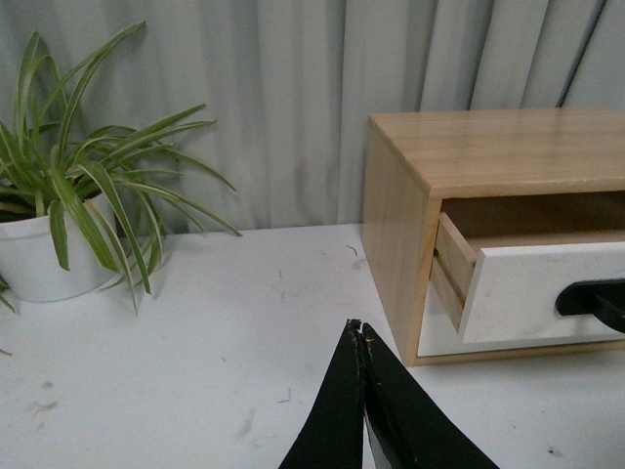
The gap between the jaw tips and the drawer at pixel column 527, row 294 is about 21.3cm.
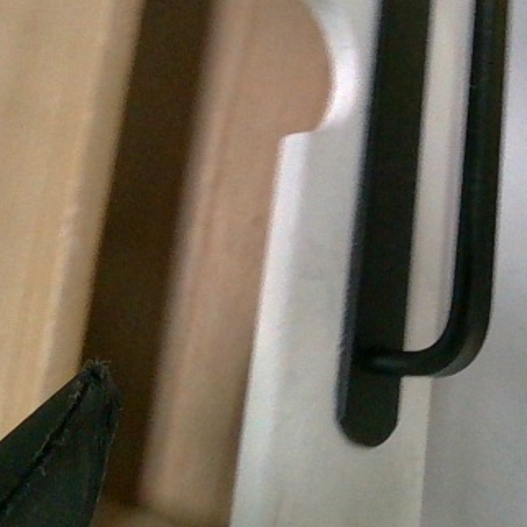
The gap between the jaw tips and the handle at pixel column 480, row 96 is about 10.3cm.
